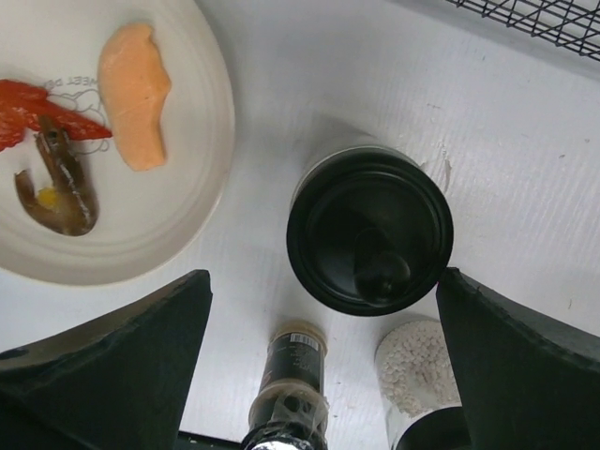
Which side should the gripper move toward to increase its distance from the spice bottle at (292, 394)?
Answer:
right
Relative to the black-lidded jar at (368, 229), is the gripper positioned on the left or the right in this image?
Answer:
left
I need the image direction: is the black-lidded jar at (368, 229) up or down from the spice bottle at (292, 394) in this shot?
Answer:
up
